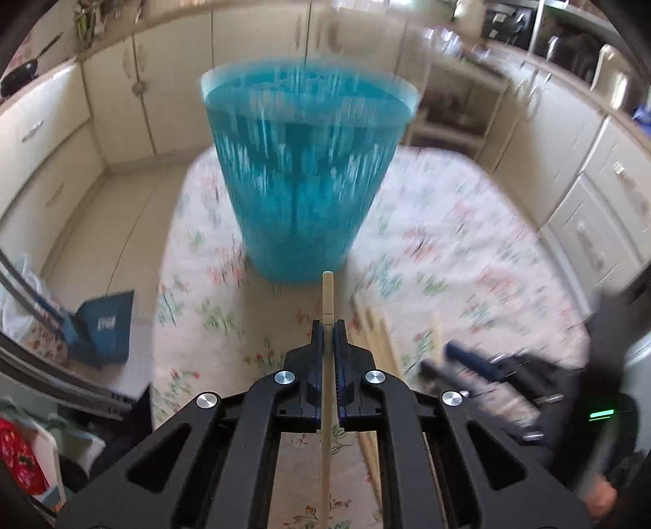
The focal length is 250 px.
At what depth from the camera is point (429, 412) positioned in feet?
0.213

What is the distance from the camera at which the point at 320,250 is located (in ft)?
0.593

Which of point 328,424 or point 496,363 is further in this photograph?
point 496,363

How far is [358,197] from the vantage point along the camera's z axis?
147 millimetres

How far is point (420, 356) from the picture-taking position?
0.188 m

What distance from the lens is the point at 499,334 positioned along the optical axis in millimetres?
202

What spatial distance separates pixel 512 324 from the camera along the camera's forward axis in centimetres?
20.9

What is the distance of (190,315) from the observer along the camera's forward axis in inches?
7.33

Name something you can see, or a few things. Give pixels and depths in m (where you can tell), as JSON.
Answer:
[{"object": "dustpan", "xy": [104, 326]}, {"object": "single wooden chopstick", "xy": [328, 297]}, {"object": "teal perforated bin", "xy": [307, 171], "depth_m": 0.117}]

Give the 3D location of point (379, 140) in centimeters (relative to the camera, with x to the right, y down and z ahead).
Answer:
(2.8, -6.2, 11.3)

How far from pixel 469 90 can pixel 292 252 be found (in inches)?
46.30

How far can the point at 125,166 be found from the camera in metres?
0.963

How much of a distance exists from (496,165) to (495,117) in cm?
20.5

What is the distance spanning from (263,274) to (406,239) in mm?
157

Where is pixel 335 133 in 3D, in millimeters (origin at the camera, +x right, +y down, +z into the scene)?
(5, -58, 99)

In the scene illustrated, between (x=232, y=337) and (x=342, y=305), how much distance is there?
95 millimetres

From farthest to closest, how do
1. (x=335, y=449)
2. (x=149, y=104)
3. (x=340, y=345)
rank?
(x=149, y=104) > (x=335, y=449) > (x=340, y=345)

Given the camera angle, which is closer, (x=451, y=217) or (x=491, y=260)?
(x=491, y=260)
